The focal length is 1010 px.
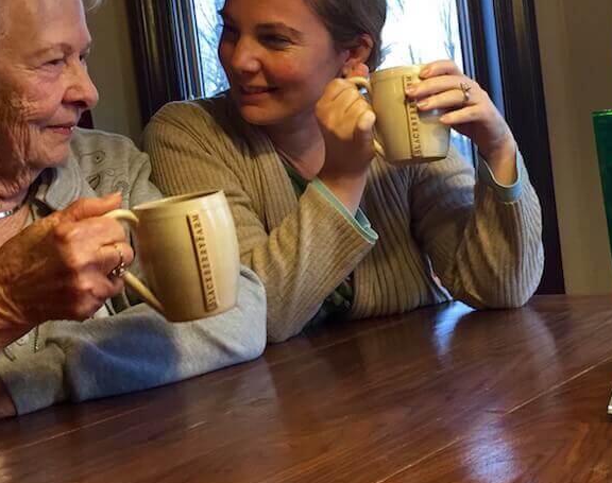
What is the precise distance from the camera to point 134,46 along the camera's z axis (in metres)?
2.57

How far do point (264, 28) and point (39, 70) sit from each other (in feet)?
1.24

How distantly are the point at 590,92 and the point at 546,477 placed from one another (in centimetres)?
179

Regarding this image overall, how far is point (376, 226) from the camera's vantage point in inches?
66.8

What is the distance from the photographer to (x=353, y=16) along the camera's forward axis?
5.50 feet

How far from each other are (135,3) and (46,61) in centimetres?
120

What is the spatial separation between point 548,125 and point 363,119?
1.17 m

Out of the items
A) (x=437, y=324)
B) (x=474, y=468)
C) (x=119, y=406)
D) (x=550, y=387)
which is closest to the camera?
(x=474, y=468)

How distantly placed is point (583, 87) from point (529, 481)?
5.91 feet

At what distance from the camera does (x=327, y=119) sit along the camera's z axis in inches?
54.8

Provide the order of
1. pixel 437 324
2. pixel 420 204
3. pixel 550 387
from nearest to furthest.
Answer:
pixel 550 387
pixel 437 324
pixel 420 204

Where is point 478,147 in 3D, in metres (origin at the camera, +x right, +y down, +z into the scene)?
(0.25, -0.14, 1.45)

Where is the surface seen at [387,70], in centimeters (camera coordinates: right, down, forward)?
(10, -21, 126)

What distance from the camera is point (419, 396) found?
0.95 metres

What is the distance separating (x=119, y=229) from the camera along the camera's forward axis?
106 cm

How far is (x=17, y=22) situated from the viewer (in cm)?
140

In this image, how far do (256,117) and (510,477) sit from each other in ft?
3.42

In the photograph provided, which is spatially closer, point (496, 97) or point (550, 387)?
point (550, 387)

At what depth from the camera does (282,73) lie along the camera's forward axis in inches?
63.6

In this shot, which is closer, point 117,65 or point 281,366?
point 281,366

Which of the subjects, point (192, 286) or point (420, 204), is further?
point (420, 204)

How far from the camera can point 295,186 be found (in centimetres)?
169

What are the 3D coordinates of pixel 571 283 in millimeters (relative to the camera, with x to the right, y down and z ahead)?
(641, 103, 2413)
